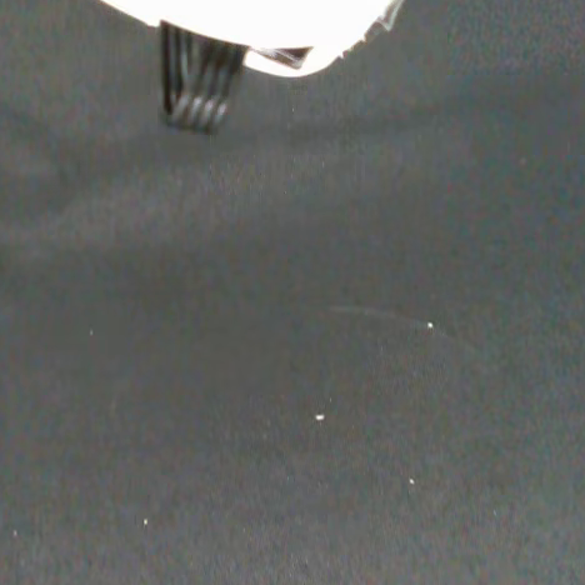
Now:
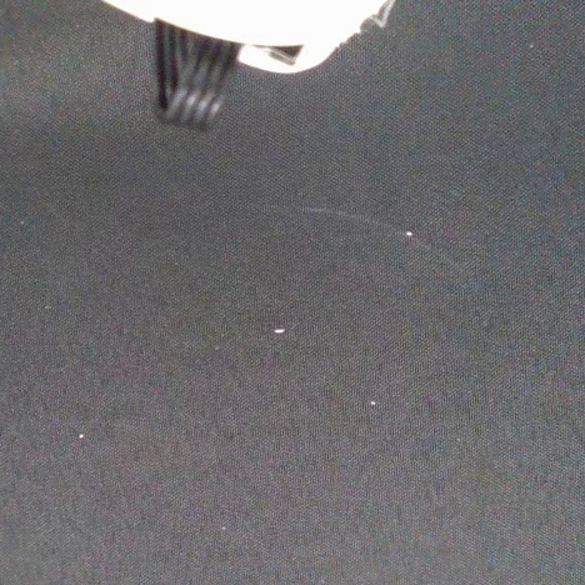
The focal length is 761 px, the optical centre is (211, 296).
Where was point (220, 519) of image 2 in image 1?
out of view
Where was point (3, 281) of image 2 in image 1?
[75, 385]
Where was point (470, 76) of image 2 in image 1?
[469, 188]
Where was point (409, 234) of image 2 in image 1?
[430, 325]
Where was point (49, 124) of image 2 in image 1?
[113, 249]
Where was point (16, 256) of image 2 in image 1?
[86, 362]
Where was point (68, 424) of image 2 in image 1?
[133, 511]
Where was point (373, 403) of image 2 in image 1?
[411, 481]
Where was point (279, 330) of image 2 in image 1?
[319, 417]
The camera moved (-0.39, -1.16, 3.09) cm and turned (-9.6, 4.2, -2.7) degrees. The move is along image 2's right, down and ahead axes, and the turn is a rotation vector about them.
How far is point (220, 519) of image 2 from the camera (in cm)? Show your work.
Match in image 1: out of view, so can't triangulate
Depth by eye ≈ 23.2 cm
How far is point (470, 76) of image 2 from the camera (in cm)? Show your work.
Match in image 1: (469, 188)
Lens distortion: small
With the camera's turn undone = (469, 188) rotated by (9.6, -4.2, 2.7) degrees = (424, 69)
Shift in x = 424 - 470 = -46 px
Pixels from centre = 424 - 211 = 213 px
Depth = (focal length × move right - pixels from centre × move ahead) / shift = (761 × (-0.39) - 213 × 3.09) / (-46) = (-296.79 - 658.17) / (-46) = -954.96 / (-46) = 20.8 cm
